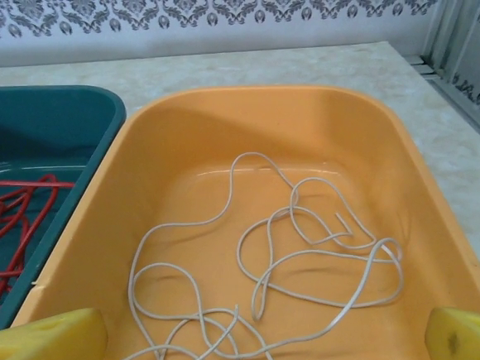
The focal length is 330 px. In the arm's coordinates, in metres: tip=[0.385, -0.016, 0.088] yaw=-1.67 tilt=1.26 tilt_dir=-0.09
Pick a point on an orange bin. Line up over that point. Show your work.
Orange bin: at (273, 124)
Where the gripper would land: below the picture
Offset right in the picture ≈ 0.006 m
Offset up in the picture ≈ 0.165 m
Picture right, in the arm's axes = (cos(yaw), sin(yaw)) = (cos(-1.67), sin(-1.67)) = (-0.099, -0.995)
Picture up, in the arm's axes = (-sin(yaw), cos(yaw)) = (0.995, -0.099)
Move = offset right × picture right + offset up × picture up = 0.006 × (-0.099, -0.995) + 0.165 × (0.995, -0.099) = (0.164, -0.022) m
Target = tip + move = (0.385, -0.016) + (0.164, -0.022) = (0.549, -0.038) m
Distance to move = √(0.164² + (-0.022)²) = 0.165 m
Lined up to begin with (within 0.02 m)? 0.165 ≥ 0.02, so no
